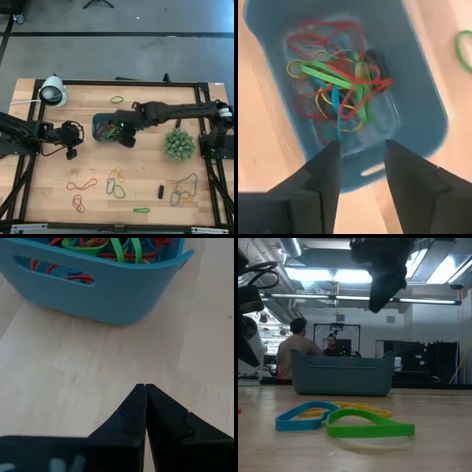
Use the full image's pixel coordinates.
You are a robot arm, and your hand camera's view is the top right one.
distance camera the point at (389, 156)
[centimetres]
9.8 cm
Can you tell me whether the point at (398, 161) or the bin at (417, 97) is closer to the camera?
the point at (398, 161)
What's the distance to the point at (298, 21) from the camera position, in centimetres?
24.3 cm
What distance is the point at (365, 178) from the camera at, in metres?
0.200 m
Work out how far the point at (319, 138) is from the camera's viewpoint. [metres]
0.258 m
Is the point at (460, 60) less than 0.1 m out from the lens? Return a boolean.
false
